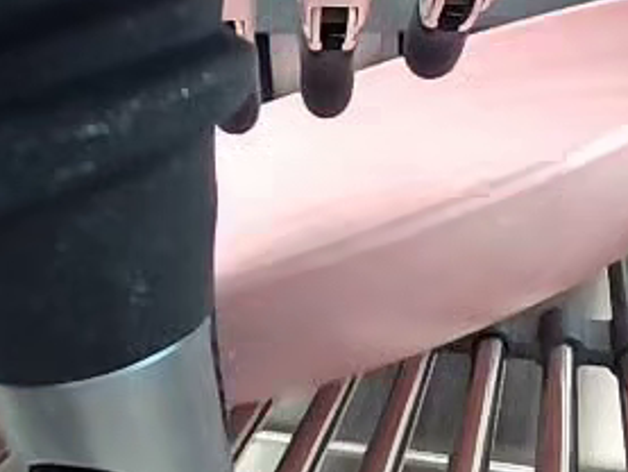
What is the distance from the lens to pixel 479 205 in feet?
0.274

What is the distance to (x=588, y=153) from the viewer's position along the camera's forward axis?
0.286 feet

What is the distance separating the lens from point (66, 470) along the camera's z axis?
5.6 cm

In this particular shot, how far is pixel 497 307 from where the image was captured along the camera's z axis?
9.7cm

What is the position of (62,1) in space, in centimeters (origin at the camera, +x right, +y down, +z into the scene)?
(-1.5, -1.4, 4.3)

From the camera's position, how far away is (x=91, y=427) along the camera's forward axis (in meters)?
0.055

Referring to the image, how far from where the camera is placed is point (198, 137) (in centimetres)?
5.2

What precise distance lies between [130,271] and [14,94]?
14mm

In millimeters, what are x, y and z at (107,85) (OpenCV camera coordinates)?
(-14, -10, 46)

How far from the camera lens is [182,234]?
0.053 metres

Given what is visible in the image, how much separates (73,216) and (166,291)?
0.010 metres

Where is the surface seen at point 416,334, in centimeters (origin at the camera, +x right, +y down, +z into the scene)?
(1.4, 1.4, 9.5)

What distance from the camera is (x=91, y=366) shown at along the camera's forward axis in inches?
2.05

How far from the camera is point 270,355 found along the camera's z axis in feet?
0.296
